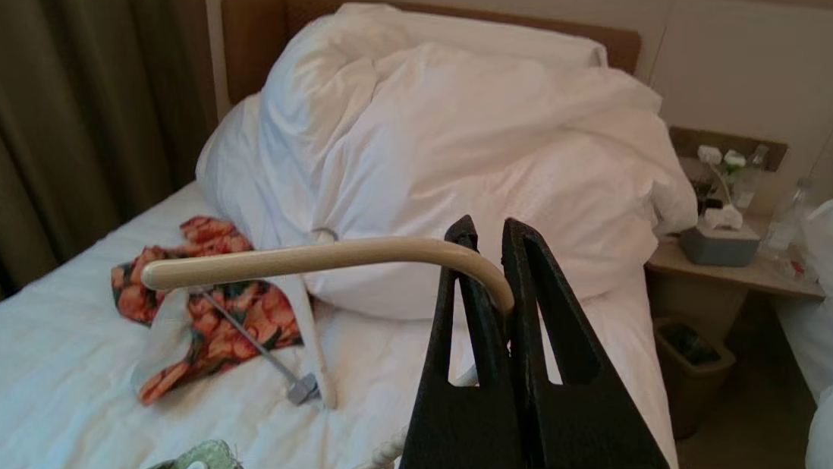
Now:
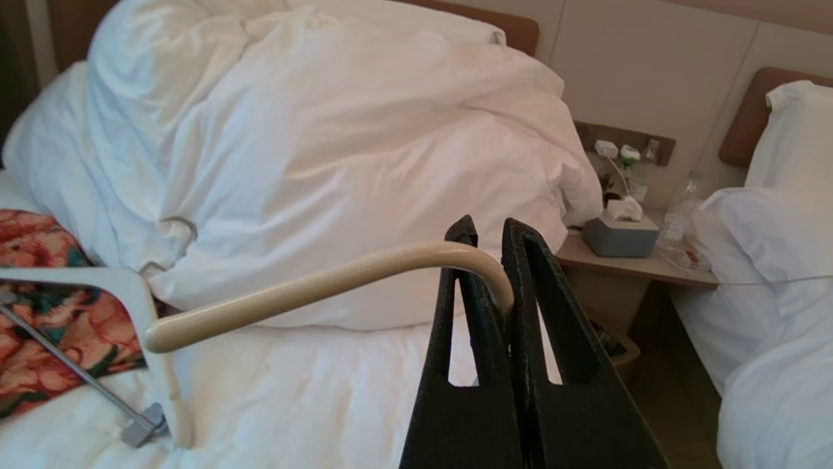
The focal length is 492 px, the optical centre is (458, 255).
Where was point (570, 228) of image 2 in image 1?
[667, 236]
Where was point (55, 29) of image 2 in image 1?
[228, 68]
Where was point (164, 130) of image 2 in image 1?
[316, 159]
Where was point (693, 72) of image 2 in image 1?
[808, 75]
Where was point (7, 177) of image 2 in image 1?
[198, 189]
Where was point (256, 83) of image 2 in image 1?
[387, 120]
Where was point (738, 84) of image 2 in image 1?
out of view
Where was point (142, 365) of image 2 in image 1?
[299, 343]
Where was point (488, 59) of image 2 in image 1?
[586, 84]
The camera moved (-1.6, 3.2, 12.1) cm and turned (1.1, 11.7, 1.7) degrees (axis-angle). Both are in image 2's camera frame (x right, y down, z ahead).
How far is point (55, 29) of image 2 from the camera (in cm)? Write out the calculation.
Same point in image 1: (228, 68)
Lens distortion: small
Corrected for the turn = (228, 68) rotated by (-1.1, -11.7, -1.7) degrees = (87, 64)
Disparity in y = 64 - 29 = 35 px
Pixels from centre = 64 - 255 = -191 px
Depth = (focal length × move down - pixels from centre × move ahead) / disparity = (492 × 3.2 - (-191) × 12.1) / 35 = (1574.4 - (-2311.1)) / 35 = 3885.5 / 35 = 111.0 cm
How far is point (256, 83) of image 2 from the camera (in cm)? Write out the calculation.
Same point in image 1: (387, 120)
Lens distortion: small
Corrected for the turn = (387, 120) rotated by (-1.1, -11.7, -1.7) degrees = (276, 127)
Disparity in y = 127 - 83 = 44 px
Pixels from centre = 127 - 255 = -128 px
Depth = (focal length × move down - pixels from centre × move ahead) / disparity = (492 × 3.2 - (-128) × 12.1) / 44 = (1574.4 - (-1548.8)) / 44 = 3123.2 / 44 = 71.0 cm
